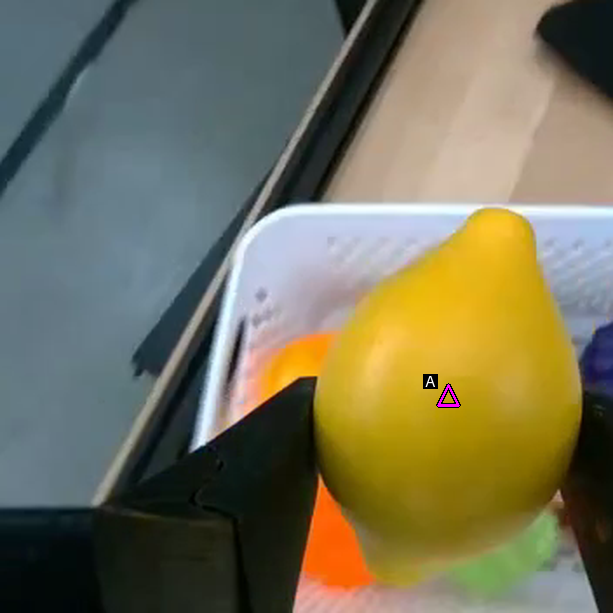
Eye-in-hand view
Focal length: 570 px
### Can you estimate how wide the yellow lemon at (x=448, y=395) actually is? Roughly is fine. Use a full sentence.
The span of the yellow lemon at (x=448, y=395) from edge to edge is 4 centimetres.

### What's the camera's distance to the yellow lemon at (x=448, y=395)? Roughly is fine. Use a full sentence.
The camera is separated from the yellow lemon at (x=448, y=395) by 7 centimetres.

